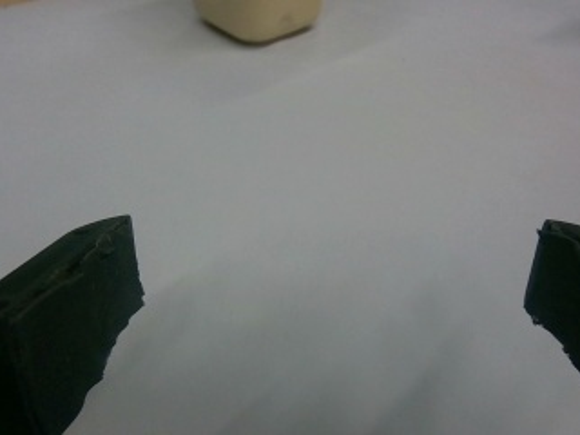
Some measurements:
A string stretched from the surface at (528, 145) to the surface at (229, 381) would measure 214 millimeters.
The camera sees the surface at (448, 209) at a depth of 195 millimeters.
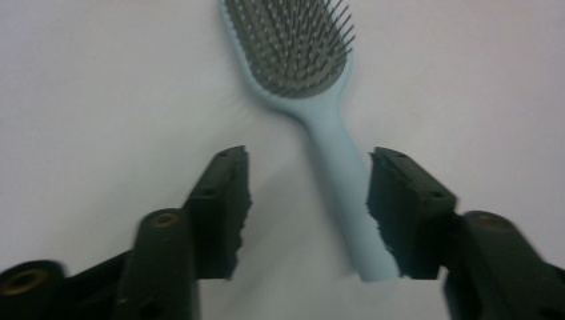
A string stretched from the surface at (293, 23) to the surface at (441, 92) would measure 109 millimeters.
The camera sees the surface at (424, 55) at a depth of 199 millimeters.
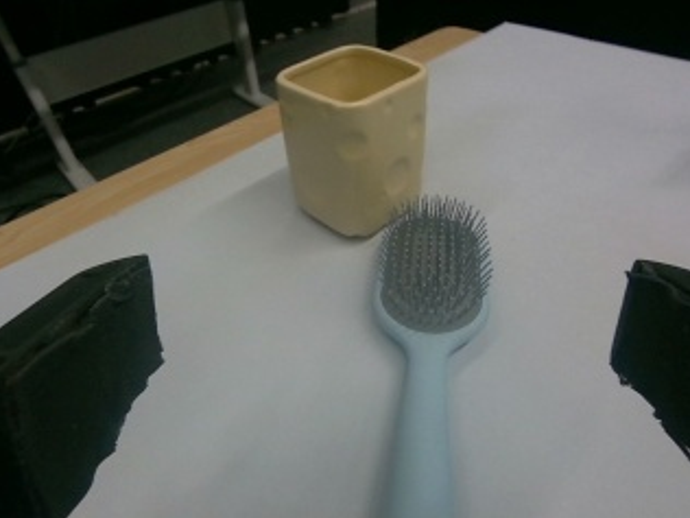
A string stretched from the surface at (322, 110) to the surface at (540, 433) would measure 221 millimeters.
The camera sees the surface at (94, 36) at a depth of 1504 millimeters.
